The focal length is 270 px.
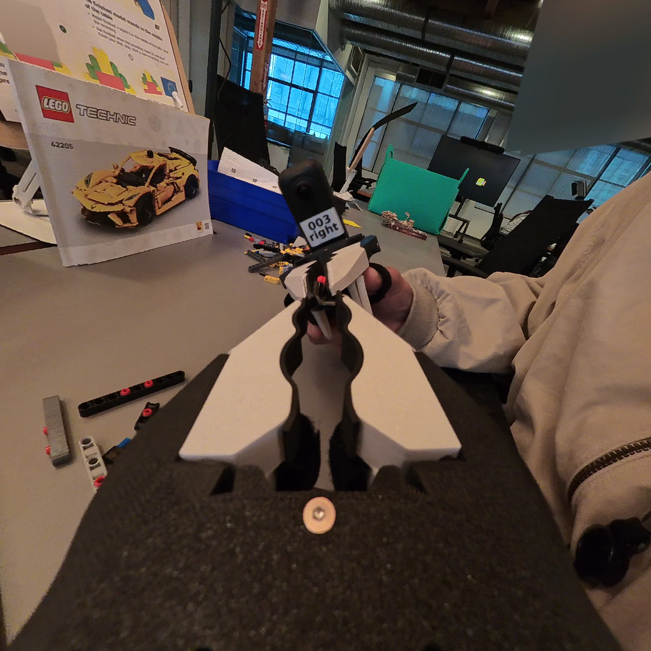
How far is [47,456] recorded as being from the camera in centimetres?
16.9

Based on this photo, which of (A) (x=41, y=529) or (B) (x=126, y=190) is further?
(B) (x=126, y=190)

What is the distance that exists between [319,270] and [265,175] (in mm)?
630

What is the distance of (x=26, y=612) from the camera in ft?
0.393

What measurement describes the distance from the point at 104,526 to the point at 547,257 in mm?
3589

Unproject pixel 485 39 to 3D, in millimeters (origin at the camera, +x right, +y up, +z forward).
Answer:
(2146, 3831, 3658)

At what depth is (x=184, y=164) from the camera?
1.463ft

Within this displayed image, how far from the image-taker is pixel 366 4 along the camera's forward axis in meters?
3.873

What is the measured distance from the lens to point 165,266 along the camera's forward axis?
0.397 metres

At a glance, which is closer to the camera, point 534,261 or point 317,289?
point 317,289

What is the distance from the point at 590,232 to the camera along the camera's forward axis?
11.25 inches

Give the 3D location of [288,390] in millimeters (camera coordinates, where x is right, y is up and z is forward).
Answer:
(-11, -19, 80)

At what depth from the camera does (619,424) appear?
19.8 cm

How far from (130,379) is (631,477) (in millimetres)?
369

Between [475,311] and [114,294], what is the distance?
419mm

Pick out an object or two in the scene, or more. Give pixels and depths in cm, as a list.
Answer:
- grey beam (54,430): 17.6 cm
- grey table (141,317): 29.6 cm
- black beam (130,392): 21.1 cm
- yellow car (116,169): 34.2 cm
- blue bin (246,204): 59.8 cm
- cream sleeve (475,317): 32.0 cm

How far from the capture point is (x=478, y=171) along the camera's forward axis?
4.986m

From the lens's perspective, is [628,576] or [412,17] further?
[412,17]
